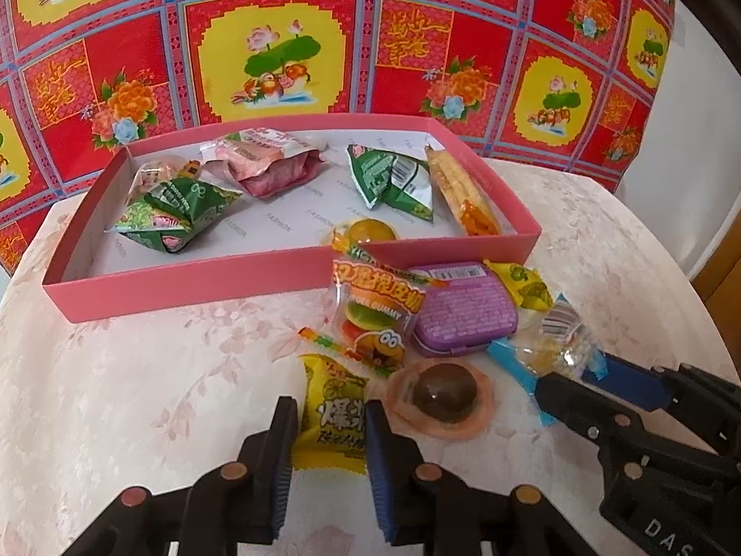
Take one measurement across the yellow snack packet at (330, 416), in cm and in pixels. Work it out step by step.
True size ≈ 3.7 cm
Opposite edges: (327, 466), (334, 361)
Size in pixels = √((334 − 327)² + (466 − 361)²) = 105 px
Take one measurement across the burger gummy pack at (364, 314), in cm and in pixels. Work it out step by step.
True size ≈ 3.8 cm
Opposite edges: (349, 347), (387, 265)
Size in pixels = √((387 − 349)² + (347 − 265)²) = 90 px
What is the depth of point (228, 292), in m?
0.155
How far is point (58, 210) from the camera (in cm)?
21.6
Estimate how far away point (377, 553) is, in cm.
9.7
